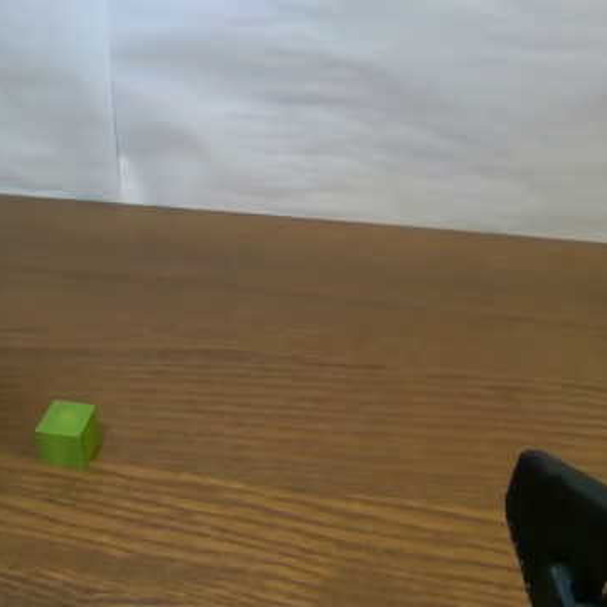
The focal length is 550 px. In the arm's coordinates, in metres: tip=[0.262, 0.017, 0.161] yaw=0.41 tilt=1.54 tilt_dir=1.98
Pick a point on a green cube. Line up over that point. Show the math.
Green cube: at (66, 429)
Going straight down, the gripper lands: below the image
Offset right in the image ≈ -0.093 m
Offset up in the image ≈ 0.159 m
Image right, in the arm's axes = (cos(yaw), sin(yaw)) = (cos(0.41), sin(0.41)) = (0.917, 0.399)
Image up, in the arm's axes = (-sin(yaw), cos(yaw)) = (-0.399, 0.917)
Move = offset right × image right + offset up × image up = -0.093 × (0.917, 0.399) + 0.159 × (-0.399, 0.917) = (-0.149, 0.109) m
New position = tip + move = (0.262, 0.017) + (-0.149, 0.109) = (0.113, 0.126) m
Length of the move = √((-0.149)² + 0.109²) = 0.185 m
Already lined up (within 0.02 m)? 0.185 ≥ 0.02, so no
